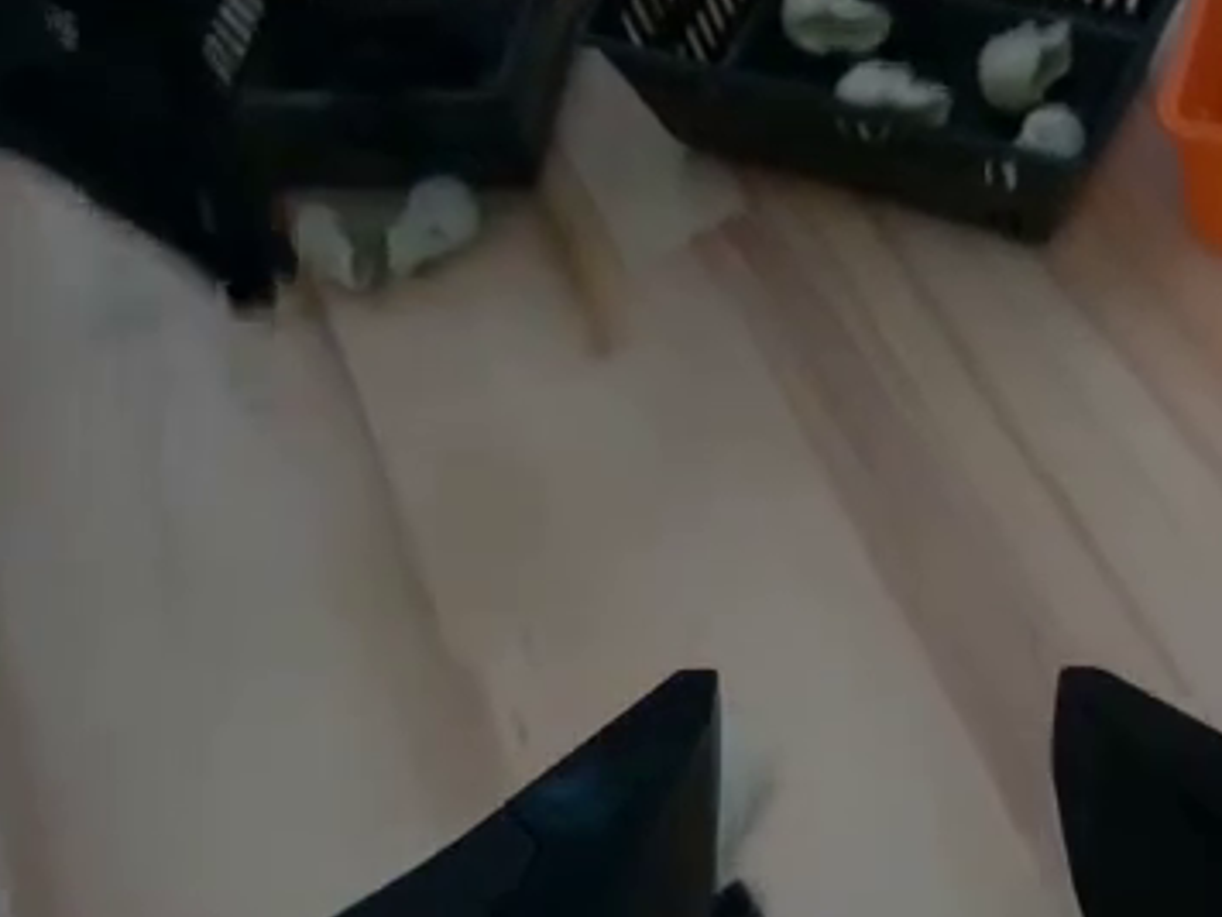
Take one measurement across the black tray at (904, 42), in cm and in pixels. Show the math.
True span ≈ 14.3 cm
Edge pixels: (623, 70), (1148, 70)
Apparent span = 1148 - 623 = 525 px
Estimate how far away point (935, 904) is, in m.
0.26
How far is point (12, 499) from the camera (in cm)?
35.6
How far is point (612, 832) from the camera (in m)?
0.07
